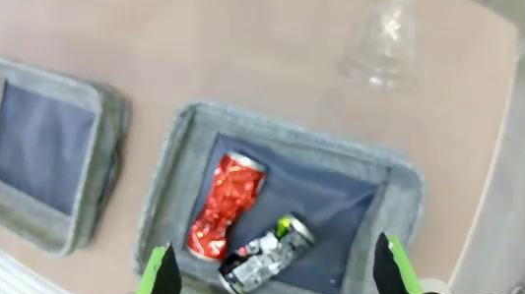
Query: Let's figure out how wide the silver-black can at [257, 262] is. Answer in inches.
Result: approx. 1.9in
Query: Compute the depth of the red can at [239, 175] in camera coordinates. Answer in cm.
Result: approx. 40.3cm
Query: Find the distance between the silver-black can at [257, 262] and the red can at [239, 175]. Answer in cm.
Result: approx. 10.2cm
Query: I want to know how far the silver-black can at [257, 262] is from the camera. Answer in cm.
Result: approx. 40.1cm
